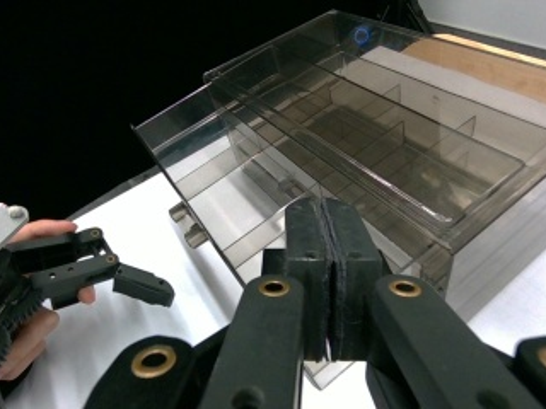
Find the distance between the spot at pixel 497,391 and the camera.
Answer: ~1.8 inches.
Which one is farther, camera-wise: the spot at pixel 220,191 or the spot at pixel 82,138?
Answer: The spot at pixel 82,138.
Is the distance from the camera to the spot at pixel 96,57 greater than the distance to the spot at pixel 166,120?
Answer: Yes.
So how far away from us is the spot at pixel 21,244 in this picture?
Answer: ~8.9 inches.
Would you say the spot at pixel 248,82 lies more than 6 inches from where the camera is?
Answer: Yes.
